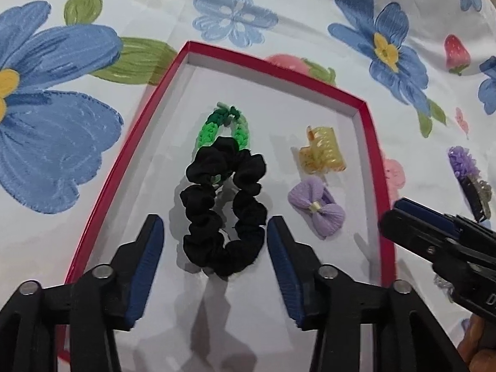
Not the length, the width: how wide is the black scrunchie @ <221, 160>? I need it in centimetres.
approx. 5.1 centimetres

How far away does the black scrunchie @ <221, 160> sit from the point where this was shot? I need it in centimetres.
approx. 17.2 centimetres

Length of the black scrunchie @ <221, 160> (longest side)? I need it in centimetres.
approx. 9.2 centimetres

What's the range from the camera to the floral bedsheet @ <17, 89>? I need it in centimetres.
approx. 17.8 centimetres

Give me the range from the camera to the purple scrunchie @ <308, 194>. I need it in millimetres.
approx. 194 millimetres

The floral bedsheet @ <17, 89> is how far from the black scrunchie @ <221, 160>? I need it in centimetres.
approx. 18.8 centimetres

